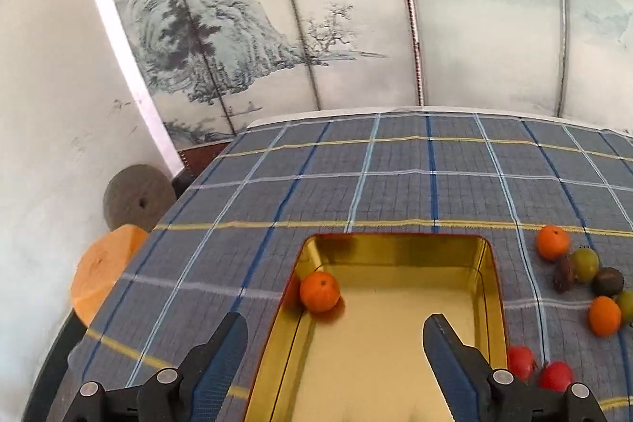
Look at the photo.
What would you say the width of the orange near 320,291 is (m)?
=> 0.037
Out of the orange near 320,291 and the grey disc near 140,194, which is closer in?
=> orange
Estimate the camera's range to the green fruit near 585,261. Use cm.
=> 21.0
